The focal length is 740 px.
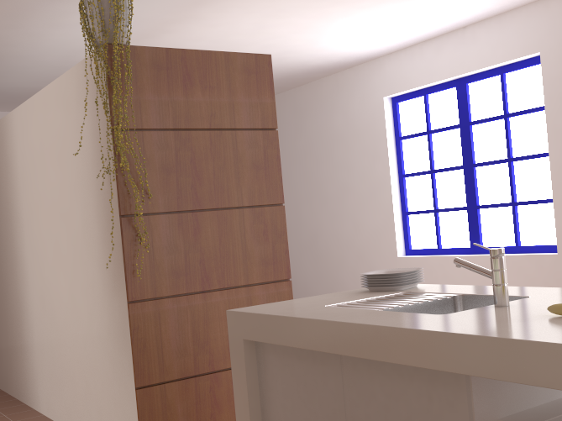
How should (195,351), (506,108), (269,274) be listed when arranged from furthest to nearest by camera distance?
(506,108) → (269,274) → (195,351)

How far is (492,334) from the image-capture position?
67.4 inches

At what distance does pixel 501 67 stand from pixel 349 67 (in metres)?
1.74

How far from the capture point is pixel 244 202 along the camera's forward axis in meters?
3.84

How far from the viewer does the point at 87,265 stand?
394 centimetres

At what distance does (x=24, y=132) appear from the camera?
15.7 feet

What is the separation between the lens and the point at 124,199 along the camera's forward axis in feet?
11.5

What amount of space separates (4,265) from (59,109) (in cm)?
186

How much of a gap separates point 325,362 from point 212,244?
4.94 ft

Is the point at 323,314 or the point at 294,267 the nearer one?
the point at 323,314

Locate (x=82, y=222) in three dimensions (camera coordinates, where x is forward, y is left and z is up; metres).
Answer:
(3.96, 1.03, -0.06)

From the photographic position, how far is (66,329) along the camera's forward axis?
14.2 feet

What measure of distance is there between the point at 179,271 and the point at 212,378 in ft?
1.83

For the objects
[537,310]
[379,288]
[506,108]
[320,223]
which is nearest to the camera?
[537,310]

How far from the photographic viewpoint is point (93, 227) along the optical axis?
3818 millimetres

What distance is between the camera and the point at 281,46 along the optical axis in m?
5.94

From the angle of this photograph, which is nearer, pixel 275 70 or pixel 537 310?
pixel 537 310

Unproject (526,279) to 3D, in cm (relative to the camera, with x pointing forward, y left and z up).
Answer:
(541, -181, -51)

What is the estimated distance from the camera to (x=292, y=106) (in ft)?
25.8

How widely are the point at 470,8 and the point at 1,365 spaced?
444 cm

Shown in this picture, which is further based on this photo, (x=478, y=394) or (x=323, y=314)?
(x=323, y=314)

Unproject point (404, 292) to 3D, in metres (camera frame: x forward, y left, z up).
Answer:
(2.81, -0.47, -0.31)

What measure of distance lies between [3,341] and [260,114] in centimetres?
309
